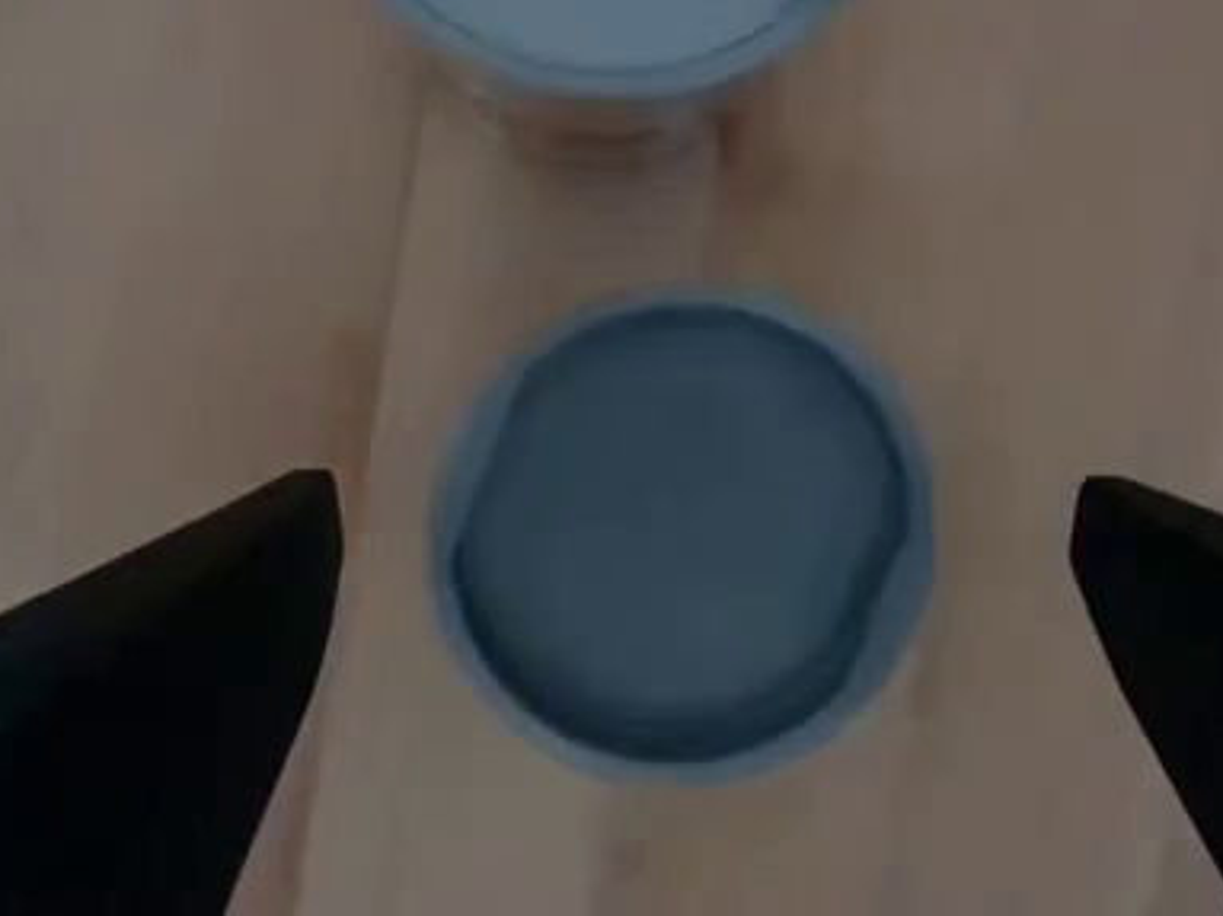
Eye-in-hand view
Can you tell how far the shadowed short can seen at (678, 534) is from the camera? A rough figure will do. 0.15 m.
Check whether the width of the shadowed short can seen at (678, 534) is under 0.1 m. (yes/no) Yes.
